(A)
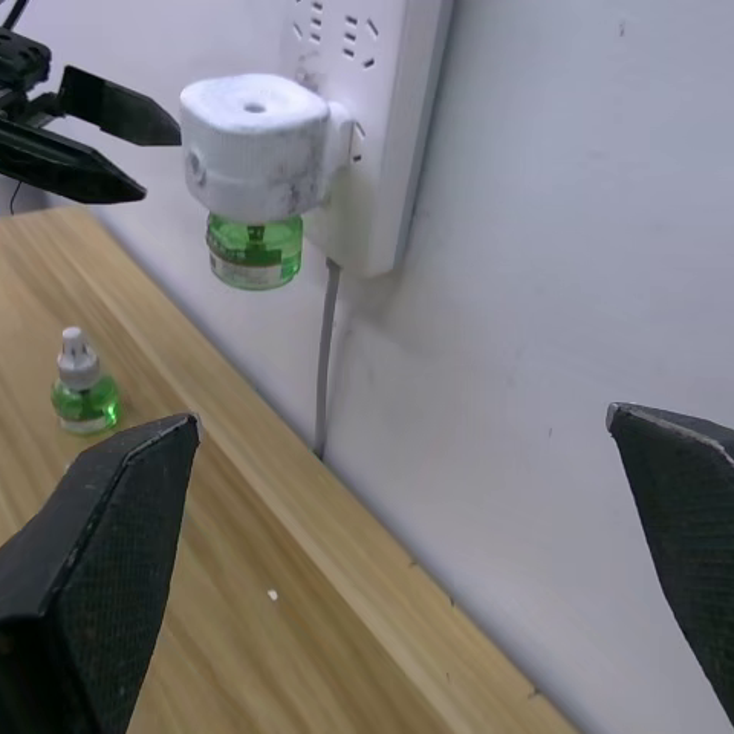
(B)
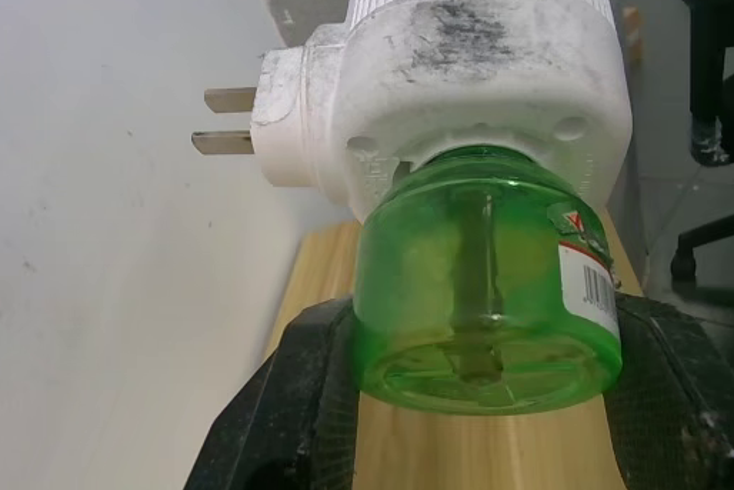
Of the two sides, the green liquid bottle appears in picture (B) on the right.
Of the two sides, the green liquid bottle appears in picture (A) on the left.
